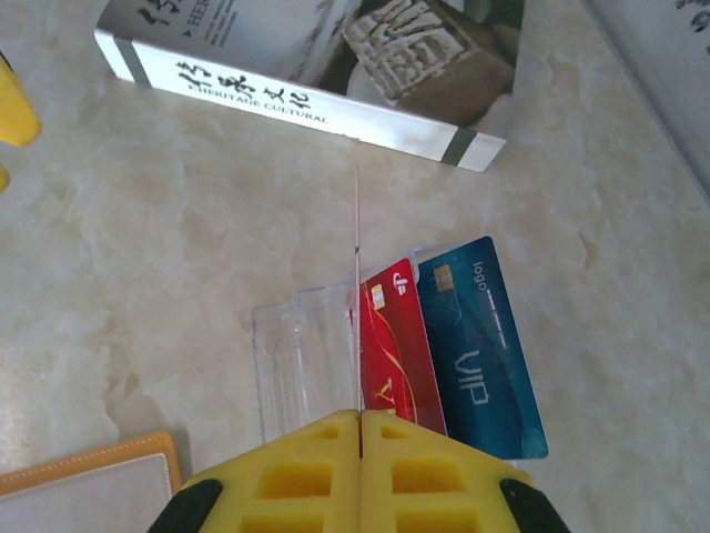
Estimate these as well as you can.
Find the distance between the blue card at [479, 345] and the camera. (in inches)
6.9 inches
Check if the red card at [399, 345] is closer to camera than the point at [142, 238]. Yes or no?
yes
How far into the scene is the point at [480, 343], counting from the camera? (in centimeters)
17.4 centimeters
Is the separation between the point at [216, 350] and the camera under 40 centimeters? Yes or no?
yes
